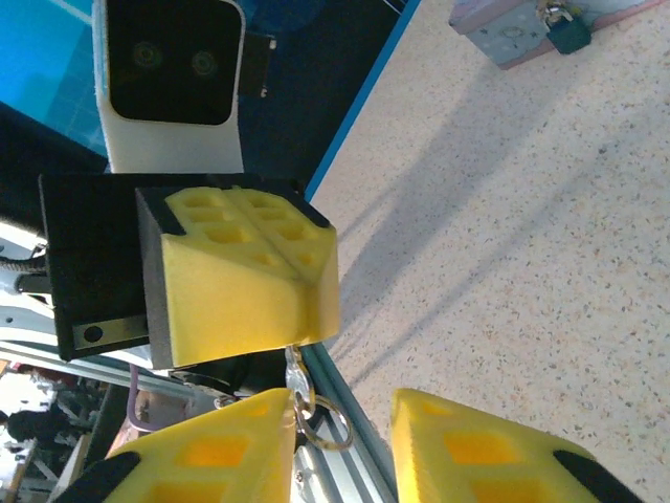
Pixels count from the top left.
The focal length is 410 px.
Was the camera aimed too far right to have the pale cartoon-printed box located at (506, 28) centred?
No.
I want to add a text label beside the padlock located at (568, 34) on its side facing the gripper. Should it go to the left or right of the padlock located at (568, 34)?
Left.
